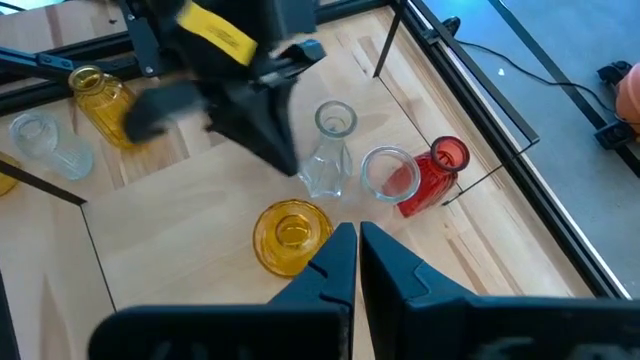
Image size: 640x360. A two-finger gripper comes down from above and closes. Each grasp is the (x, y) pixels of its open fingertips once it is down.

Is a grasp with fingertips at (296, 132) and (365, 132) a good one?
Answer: Yes

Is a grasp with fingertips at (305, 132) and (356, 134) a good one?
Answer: Yes

